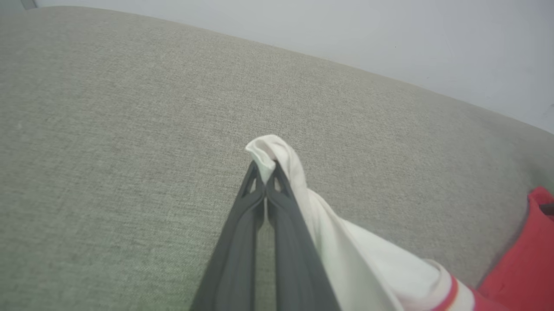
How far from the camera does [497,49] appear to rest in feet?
1.564

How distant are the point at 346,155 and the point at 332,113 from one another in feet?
0.191

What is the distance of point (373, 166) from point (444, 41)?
1.607ft

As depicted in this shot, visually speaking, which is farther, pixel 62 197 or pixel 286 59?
pixel 286 59

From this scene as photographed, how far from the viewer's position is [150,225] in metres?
0.117

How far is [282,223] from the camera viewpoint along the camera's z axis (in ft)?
0.225

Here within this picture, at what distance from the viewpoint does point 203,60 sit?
24.7 cm

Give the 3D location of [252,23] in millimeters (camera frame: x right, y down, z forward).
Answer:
(-54, -277, 473)

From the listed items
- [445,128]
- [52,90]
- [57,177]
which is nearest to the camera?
[57,177]

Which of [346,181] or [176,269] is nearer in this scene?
[176,269]

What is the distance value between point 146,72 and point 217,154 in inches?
4.88

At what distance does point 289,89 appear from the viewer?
244 millimetres

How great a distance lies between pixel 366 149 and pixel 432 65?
1.574 ft

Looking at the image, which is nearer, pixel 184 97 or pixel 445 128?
pixel 184 97

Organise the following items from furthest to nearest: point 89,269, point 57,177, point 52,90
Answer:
point 52,90 → point 57,177 → point 89,269

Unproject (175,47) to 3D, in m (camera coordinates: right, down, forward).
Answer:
(-0.120, -0.120, 0.253)

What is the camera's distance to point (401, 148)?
215 millimetres

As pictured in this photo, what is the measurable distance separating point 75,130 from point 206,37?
0.688ft

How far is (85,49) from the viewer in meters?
0.214

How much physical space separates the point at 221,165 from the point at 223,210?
0.112 feet

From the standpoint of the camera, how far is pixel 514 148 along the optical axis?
11.25 inches

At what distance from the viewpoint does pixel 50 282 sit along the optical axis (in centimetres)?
9.1

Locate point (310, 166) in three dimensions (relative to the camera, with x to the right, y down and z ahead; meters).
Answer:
(0.028, 0.016, 0.171)
